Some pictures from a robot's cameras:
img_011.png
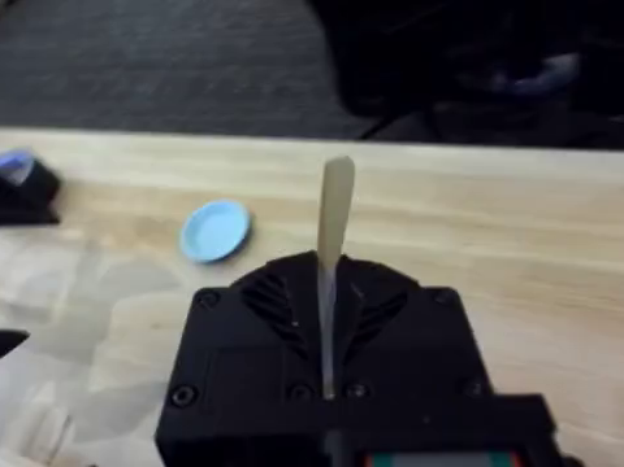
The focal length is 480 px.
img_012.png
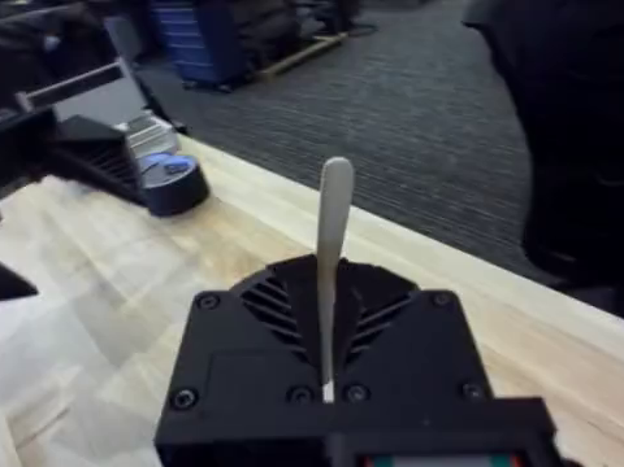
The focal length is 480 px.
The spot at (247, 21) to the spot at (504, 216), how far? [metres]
I'd say 3.062m.

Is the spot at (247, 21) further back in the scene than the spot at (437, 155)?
yep

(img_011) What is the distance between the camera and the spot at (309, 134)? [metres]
Close to 1.869m.

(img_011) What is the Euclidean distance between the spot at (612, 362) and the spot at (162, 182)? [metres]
Around 0.517m, point to point.

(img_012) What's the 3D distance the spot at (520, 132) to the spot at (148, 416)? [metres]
About 2.475m.

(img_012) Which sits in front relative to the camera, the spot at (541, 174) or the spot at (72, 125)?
The spot at (72, 125), it seems.

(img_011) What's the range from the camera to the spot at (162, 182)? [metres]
Looks like 0.610m.

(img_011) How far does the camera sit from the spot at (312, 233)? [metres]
It's 0.500m away.

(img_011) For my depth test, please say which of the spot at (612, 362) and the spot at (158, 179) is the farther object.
The spot at (158, 179) is farther.

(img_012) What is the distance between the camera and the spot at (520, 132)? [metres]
Roughly 2.440m from the viewpoint.

